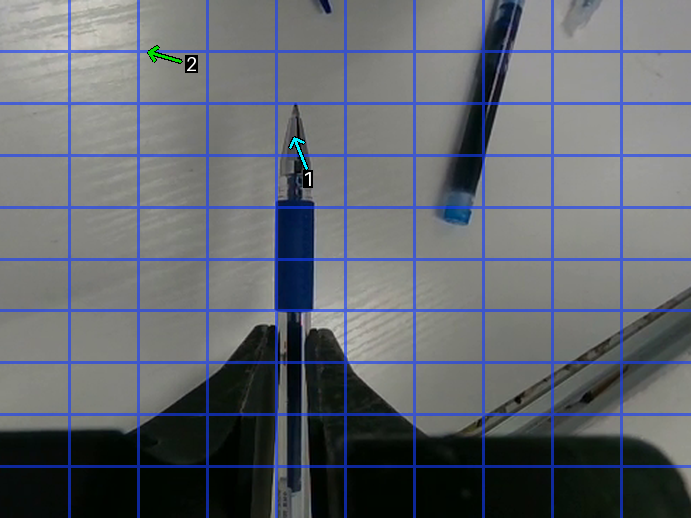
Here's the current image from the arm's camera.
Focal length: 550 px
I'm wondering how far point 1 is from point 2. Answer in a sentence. It's about 5.3 cm.
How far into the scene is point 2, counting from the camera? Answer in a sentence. It's 15.9 cm away.
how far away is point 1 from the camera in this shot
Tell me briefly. Around 14.7 cm.
